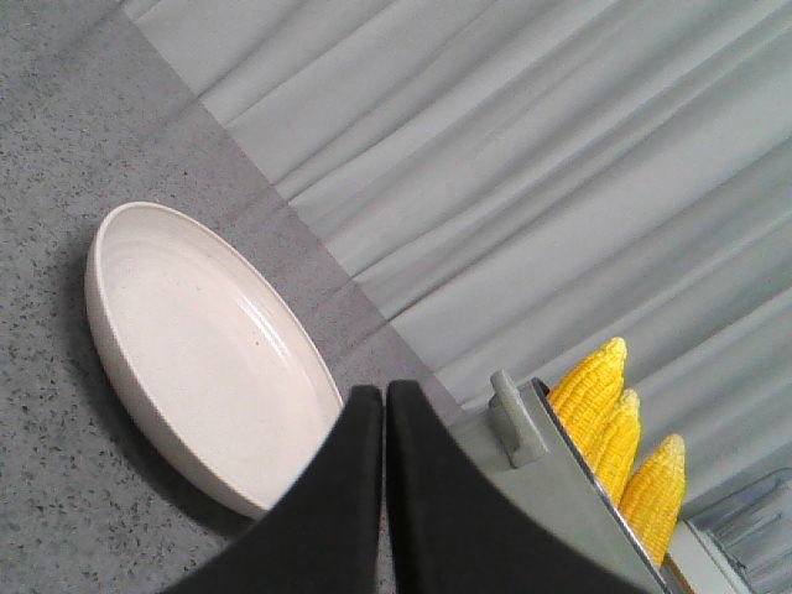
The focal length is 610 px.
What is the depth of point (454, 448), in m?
0.091
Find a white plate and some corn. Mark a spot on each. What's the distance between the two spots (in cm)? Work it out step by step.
White plate: at (218, 374), depth ≈ 33.9 cm
Corn: at (652, 498), depth ≈ 51.7 cm
Offset in the image plane ≈ 34.4 cm
Depth offset = 51.7 - 33.9 = 17.8 cm
Distance = √(offset in the image plane² + depth offset²) = √(34.4² + 17.8²) = 38.7 cm
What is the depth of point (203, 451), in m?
0.287
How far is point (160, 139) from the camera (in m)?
0.515
